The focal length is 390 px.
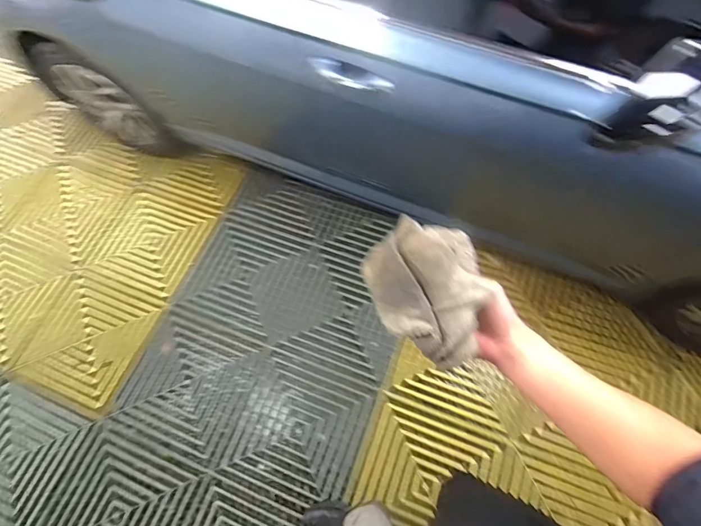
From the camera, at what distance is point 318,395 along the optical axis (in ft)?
4.916

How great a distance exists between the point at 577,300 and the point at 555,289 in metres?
0.089

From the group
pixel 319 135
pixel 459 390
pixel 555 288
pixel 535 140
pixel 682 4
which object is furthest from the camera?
pixel 319 135

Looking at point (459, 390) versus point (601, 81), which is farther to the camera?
point (459, 390)

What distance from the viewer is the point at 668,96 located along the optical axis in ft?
2.520

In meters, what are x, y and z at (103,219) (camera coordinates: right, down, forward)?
(-1.182, -0.209, 1.882)

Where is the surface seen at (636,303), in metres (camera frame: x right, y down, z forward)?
(1.023, 0.146, 1.405)

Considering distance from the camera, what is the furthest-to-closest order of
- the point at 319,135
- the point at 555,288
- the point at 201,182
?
the point at 201,182, the point at 319,135, the point at 555,288

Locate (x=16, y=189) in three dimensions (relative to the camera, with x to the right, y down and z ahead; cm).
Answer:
(-165.0, -36.2, 193.9)

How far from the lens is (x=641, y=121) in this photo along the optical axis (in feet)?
2.652

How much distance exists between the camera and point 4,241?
5.907 feet

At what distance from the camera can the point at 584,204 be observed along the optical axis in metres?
1.257

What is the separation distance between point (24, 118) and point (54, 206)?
60.8 centimetres

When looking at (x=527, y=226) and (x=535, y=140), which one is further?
(x=527, y=226)

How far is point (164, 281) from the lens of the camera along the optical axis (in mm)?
1755

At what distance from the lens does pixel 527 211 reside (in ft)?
4.690

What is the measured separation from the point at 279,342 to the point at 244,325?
17.2 cm

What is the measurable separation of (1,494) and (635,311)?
2.339 meters

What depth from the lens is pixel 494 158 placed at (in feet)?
4.470

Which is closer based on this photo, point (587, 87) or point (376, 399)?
point (587, 87)

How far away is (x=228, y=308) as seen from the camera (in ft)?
5.528

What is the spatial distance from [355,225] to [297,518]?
1161mm

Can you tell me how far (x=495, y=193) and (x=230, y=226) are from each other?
1176mm
